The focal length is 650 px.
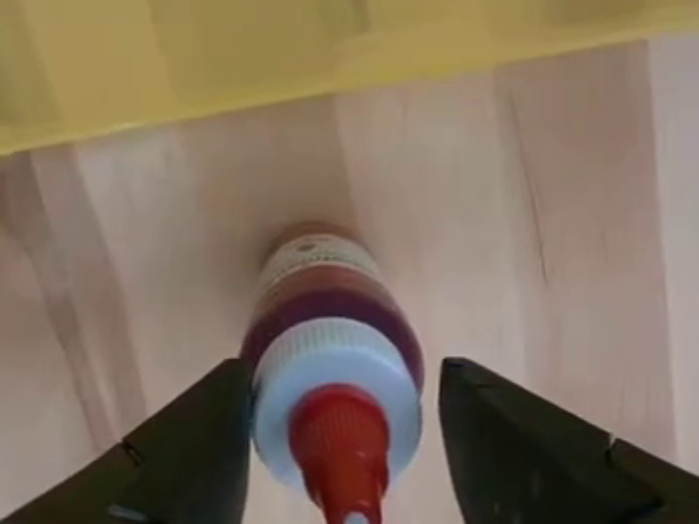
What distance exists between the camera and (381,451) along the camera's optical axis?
0.092 m

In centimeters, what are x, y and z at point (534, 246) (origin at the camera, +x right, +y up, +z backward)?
(5.4, 0.5, -19.7)

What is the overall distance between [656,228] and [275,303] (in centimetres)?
13.3

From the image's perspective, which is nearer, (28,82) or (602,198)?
(28,82)

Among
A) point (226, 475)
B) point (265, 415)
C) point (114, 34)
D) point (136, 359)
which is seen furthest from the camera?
point (136, 359)

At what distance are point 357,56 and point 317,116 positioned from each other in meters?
0.019

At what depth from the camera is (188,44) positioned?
177mm

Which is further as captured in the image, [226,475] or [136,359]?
[136,359]

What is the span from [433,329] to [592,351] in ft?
0.165

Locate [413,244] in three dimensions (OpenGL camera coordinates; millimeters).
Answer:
(18, 5, -194)

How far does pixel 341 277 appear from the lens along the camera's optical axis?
123 millimetres

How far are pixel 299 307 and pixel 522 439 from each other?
0.045 meters

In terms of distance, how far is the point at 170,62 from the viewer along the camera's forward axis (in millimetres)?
178

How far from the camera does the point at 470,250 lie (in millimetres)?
196

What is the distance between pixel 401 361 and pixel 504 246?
0.334 ft

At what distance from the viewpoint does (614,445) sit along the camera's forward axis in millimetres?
78

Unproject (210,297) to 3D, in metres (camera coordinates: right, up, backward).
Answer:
(-0.042, -0.011, -0.193)

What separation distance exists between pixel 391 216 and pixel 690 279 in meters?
0.093

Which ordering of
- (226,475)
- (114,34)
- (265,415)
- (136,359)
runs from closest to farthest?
(226,475) < (265,415) < (114,34) < (136,359)

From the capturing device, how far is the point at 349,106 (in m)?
0.185

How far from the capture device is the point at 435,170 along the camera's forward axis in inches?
7.49

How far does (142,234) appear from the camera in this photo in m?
0.187
